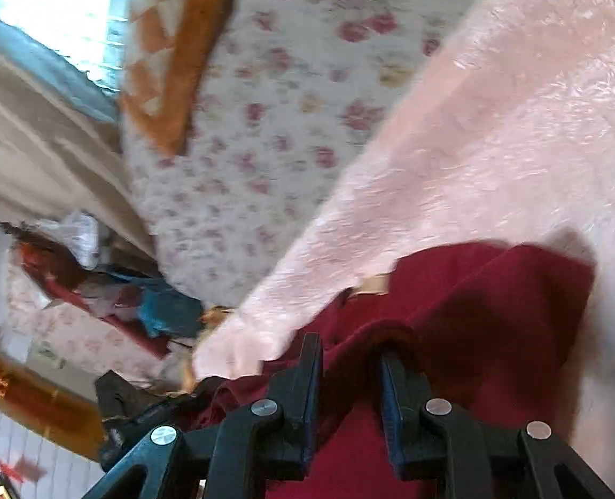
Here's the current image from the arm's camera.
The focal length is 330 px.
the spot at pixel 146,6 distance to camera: 32.8 cm
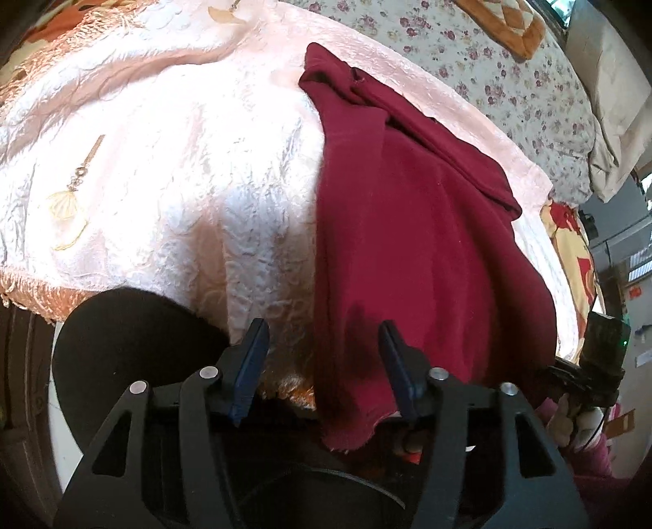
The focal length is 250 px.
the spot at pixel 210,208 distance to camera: 12.2 cm
